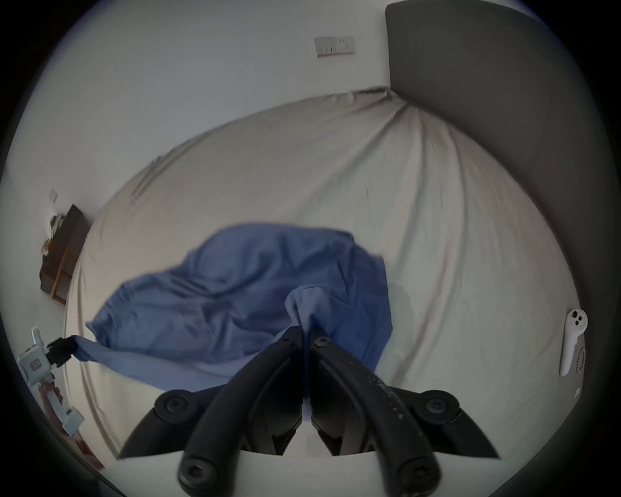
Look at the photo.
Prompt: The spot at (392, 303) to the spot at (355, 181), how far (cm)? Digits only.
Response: 19.1

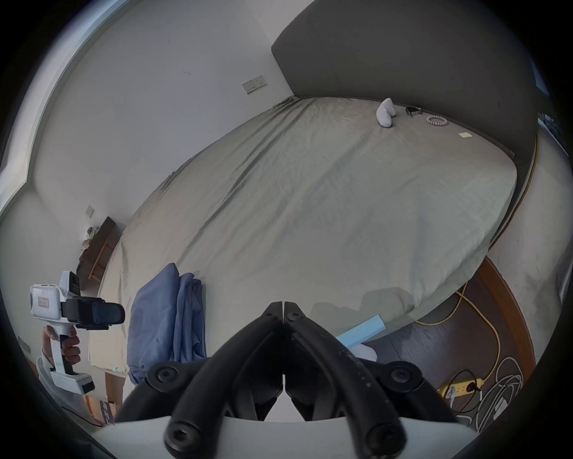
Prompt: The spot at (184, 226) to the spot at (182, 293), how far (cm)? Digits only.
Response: 26.8

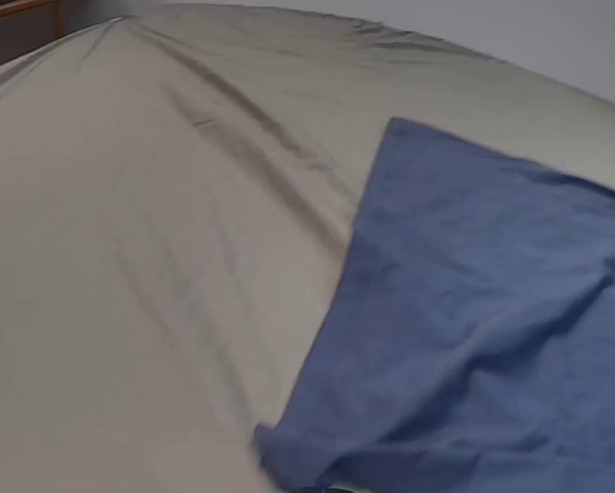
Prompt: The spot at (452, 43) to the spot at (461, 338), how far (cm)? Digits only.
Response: 129.3

